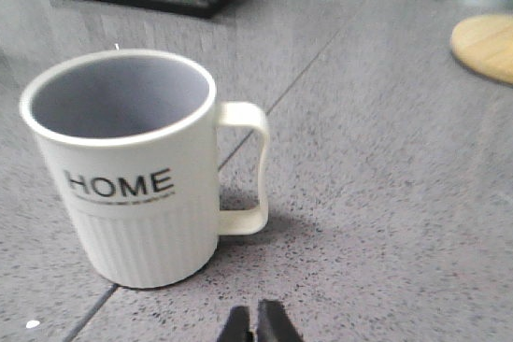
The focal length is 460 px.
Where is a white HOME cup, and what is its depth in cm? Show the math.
Position in the image: (123, 121)
Edge pixels: (113, 50), (209, 257)
Size in the image = √((209 − 113)² + (257 − 50)²) = 228 px
Physical size ≈ 11.3 cm
Distance from the camera = focal length × physical size / size in the image = 460 × 11.3 / 228 = 22.8 cm
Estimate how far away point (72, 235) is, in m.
0.27
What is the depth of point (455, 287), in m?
0.24
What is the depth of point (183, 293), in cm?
24.1
